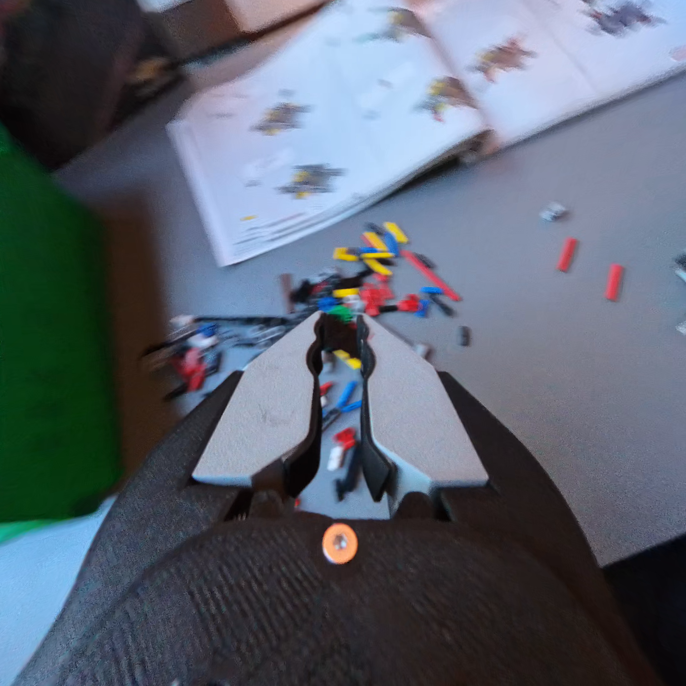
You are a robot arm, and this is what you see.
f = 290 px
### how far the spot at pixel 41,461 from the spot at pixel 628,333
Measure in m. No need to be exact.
Close to 0.43 m.

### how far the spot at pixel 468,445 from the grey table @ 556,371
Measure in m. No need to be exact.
Close to 0.21 m.

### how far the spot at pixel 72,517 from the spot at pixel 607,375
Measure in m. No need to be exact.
Close to 0.40 m.

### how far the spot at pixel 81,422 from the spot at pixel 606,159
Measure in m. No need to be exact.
Close to 0.49 m.

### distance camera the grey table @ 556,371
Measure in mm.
229 mm.

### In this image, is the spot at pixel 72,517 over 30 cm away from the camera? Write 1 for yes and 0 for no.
0

